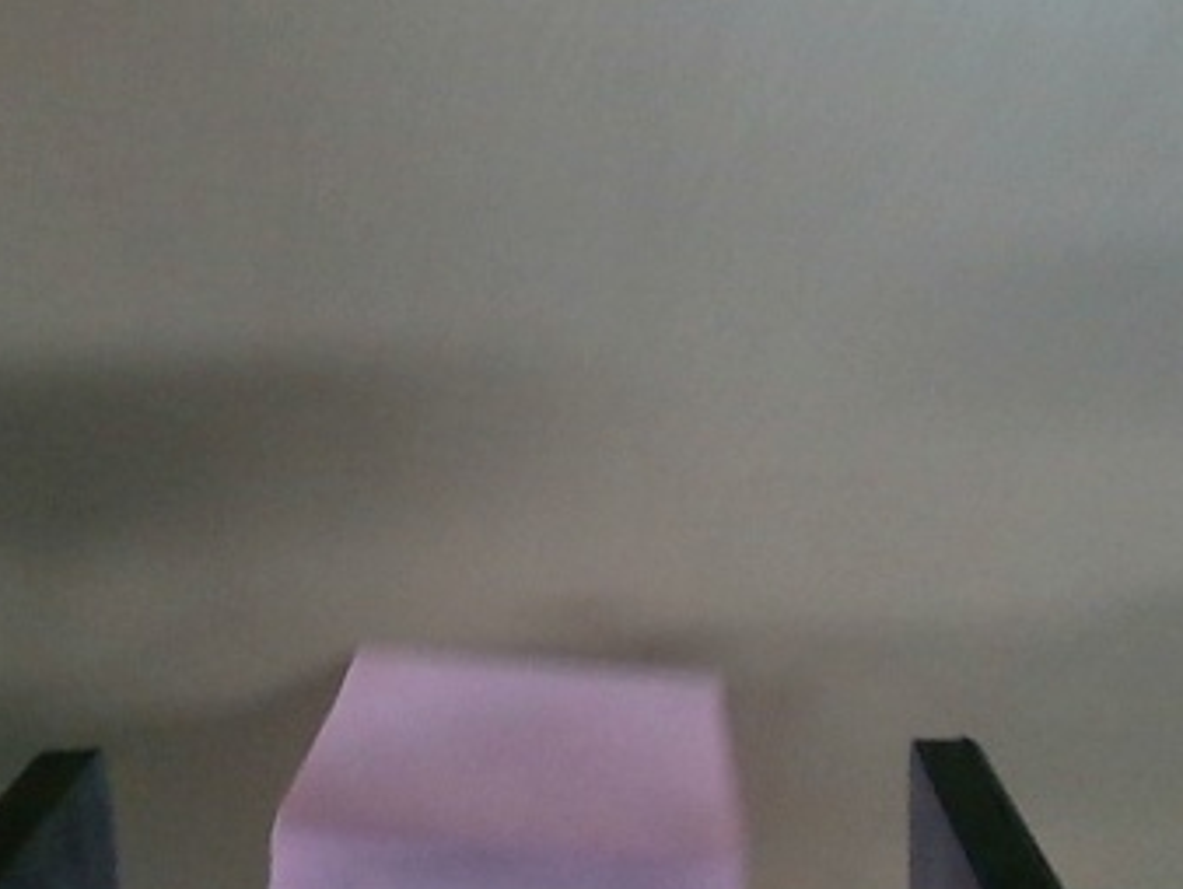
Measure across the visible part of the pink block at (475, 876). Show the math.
True span ≈ 5.6 cm
Endpoints: (274, 876), (740, 876)
Apparent span = 740 - 274 = 466 px
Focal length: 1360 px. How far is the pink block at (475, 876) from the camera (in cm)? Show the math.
Depth = focal length · true span / apparent span = 1360 · 5.6 / 466 = 16.3 cm
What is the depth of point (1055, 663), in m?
0.230
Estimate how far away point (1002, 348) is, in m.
0.224
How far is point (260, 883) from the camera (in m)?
0.235
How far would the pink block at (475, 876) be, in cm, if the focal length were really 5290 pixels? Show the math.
Depth = focal length · true span / apparent span = 5290 · 5.6 / 466 = 63.6 cm
